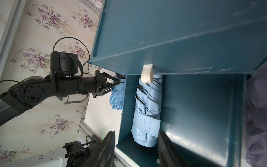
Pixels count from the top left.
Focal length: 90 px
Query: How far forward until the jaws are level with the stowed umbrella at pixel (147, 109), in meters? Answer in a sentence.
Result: I'd say 0.08 meters.
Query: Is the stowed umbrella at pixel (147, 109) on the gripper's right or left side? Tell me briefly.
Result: The stowed umbrella at pixel (147, 109)? right.
